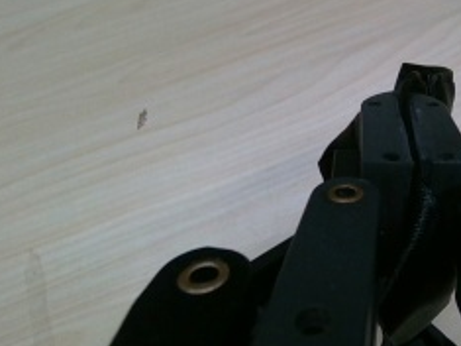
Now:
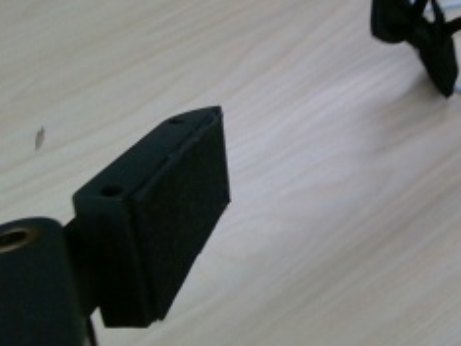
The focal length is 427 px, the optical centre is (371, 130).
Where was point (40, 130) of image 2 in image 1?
[142, 112]
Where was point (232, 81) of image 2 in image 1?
[324, 86]
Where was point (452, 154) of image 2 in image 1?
out of view
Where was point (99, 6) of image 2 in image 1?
[203, 6]
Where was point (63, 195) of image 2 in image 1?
[160, 173]
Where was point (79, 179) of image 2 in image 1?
[175, 160]
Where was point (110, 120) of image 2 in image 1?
[208, 110]
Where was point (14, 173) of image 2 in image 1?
[116, 148]
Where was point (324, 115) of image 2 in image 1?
hidden
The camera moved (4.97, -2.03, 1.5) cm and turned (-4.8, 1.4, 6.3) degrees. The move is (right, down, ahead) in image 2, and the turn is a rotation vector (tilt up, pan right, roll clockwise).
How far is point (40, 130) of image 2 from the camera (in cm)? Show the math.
In image 1: (142, 112)
Lens distortion: small
Without the rotation = (142, 112) rotated by (4.8, -1.4, -6.3) degrees = (125, 102)
Disparity in x = 125 − 40 = 85 px
Pixels from centre = 125 − 371 = -246 px
Depth = (focal length × move right − pixels from centre × move ahead) ÷ disparity = (427 × 4.97 − (-246) × 1.5) ÷ 85 = (2122.19 − (-369)) ÷ 85 = 2491.19 ÷ 85 = 29.3 cm
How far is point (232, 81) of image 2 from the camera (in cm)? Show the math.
In image 1: (324, 86)
Lens distortion: small
Without the rotation = (324, 86) rotated by (4.8, -1.4, -6.3) degrees = (306, 55)
Disparity in x = 306 − 232 = 74 px
Pixels from centre = 306 − 371 = -65 px
Depth = (focal length × move right − pixels from centre × move ahead) ÷ disparity = (427 × 4.97 − (-65) × 1.5) ÷ 74 = (2122.19 − (-97.5)) ÷ 74 = 2219.69 ÷ 74 = 30.0 cm
